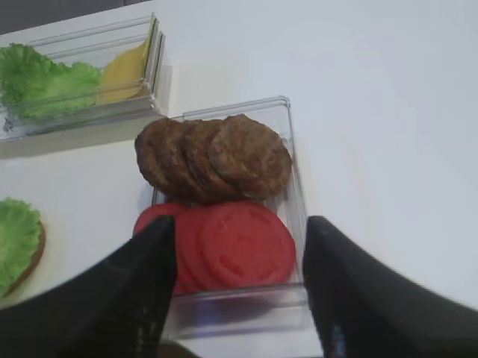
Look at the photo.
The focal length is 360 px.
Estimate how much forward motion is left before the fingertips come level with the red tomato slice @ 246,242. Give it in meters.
0.154 meters.
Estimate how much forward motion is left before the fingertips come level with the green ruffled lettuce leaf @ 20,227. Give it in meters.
0.221 meters.
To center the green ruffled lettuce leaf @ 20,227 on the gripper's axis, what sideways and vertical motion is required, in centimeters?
22.2 centimeters left / 12.5 centimeters down.
